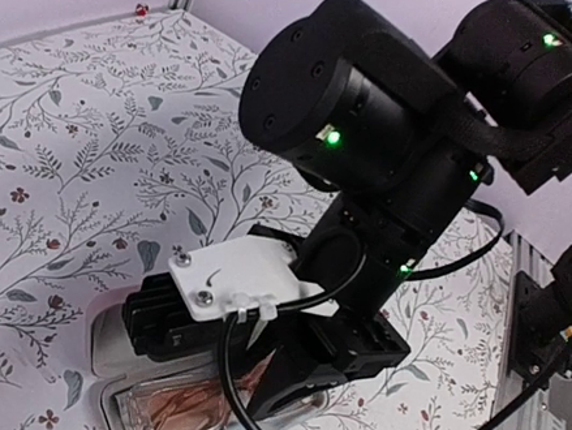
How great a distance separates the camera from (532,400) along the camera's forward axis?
0.43 meters

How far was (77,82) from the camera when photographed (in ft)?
1.53

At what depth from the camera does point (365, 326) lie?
0.23m

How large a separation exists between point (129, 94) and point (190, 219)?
0.657 ft

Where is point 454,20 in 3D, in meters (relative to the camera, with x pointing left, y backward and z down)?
(-0.253, -0.595, -0.294)

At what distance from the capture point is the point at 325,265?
218 millimetres

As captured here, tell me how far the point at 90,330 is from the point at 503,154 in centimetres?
22.3

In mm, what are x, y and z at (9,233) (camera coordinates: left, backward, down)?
(216, -302, 12)

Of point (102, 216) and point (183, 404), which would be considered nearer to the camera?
point (183, 404)

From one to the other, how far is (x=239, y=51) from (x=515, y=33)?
583 millimetres

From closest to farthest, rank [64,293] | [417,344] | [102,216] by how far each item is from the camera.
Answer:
[64,293] → [102,216] → [417,344]

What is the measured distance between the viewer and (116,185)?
38.5 centimetres

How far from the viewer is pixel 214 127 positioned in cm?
51.6

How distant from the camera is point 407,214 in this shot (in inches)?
7.97

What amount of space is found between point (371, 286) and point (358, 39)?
0.12 m

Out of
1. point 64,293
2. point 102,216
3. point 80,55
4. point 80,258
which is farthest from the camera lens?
point 80,55

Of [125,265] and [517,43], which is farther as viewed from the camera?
[125,265]

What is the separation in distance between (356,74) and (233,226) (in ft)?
0.94

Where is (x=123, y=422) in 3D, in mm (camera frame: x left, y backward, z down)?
(103, -249, 132)

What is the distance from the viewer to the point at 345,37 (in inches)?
5.72

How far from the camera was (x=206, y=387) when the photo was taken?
0.28 metres

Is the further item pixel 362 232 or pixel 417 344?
pixel 417 344

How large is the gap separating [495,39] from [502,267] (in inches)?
19.52
